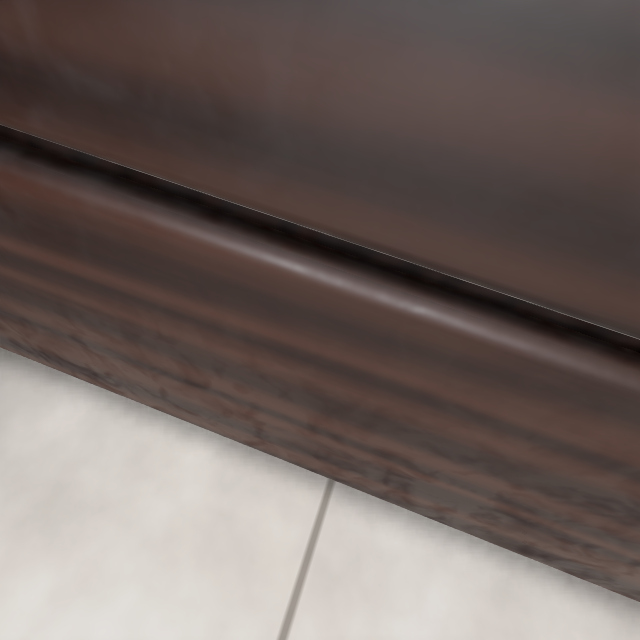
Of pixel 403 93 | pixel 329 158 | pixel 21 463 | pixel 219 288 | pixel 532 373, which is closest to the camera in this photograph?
pixel 403 93

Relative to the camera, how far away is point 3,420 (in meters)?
0.44

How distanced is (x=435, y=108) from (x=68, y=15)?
0.433 ft

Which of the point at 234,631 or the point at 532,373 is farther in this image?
the point at 234,631

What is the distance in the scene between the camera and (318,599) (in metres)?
0.38

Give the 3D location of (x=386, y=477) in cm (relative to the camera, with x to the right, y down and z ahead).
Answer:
(5.8, 13.8, 34.6)

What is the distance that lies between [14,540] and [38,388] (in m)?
0.17

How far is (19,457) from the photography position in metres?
0.42

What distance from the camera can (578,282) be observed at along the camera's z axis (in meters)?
0.15

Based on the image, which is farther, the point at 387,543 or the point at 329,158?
the point at 387,543

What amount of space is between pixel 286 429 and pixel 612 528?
0.25m

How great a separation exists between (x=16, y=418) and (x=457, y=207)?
0.52m

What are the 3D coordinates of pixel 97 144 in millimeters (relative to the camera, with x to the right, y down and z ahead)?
(-100, -79, 177)

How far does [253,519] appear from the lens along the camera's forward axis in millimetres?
416

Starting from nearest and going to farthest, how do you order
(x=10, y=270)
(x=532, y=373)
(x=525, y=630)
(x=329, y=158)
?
(x=329, y=158), (x=532, y=373), (x=10, y=270), (x=525, y=630)

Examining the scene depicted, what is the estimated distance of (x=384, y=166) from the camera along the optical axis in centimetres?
14.1

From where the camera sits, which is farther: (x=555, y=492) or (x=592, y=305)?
(x=555, y=492)

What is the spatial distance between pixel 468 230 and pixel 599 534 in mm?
286

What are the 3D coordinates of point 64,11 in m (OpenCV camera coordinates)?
(-0.089, -0.108, 0.138)

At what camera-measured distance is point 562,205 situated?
0.13 m

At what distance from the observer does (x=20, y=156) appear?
0.21m

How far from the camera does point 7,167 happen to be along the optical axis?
212 millimetres

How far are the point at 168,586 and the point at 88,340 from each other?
242 millimetres
